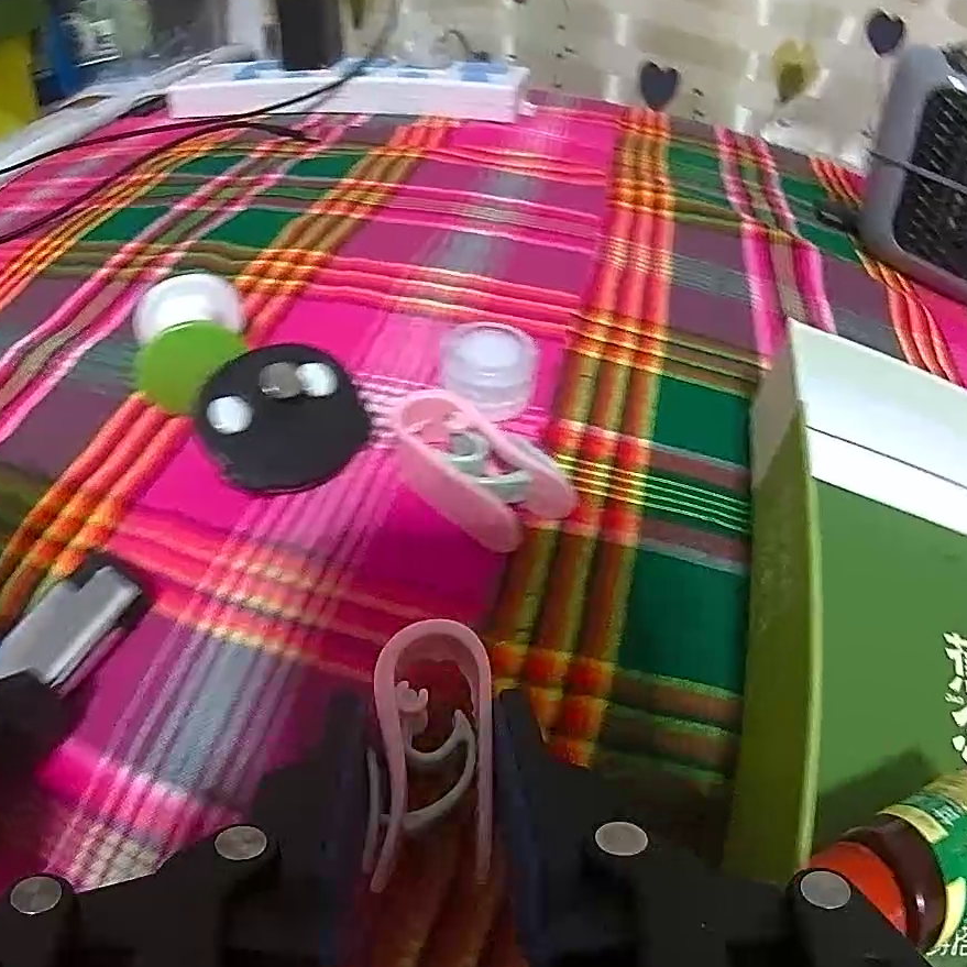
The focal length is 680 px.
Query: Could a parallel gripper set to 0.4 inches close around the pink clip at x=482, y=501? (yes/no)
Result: No
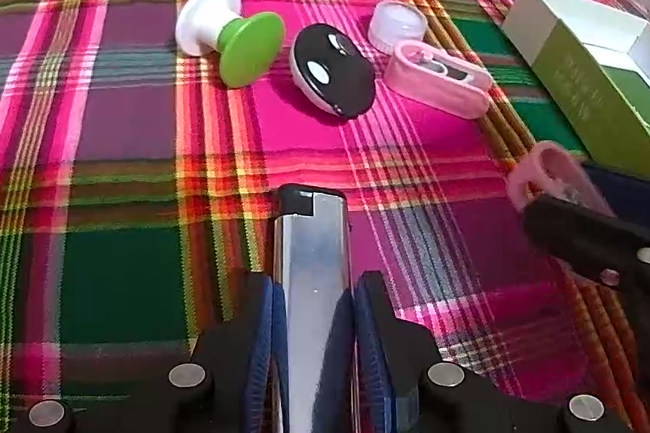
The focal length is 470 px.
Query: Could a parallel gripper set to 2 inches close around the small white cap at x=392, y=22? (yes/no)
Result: Yes
